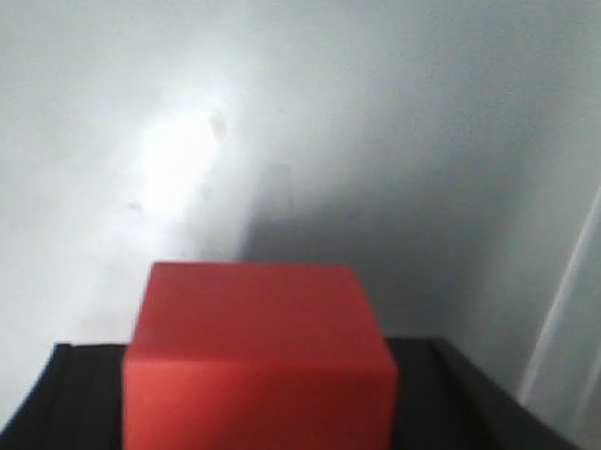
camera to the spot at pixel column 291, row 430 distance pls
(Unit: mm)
97 mm.
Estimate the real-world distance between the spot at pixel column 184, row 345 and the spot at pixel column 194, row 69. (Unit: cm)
Around 12 cm.
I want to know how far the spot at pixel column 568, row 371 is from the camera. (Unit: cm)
20 cm or so.
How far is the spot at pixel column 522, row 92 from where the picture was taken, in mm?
203 mm, roughly.
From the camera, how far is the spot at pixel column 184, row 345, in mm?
Roughly 94 mm from the viewpoint.
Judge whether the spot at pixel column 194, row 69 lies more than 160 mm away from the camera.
yes
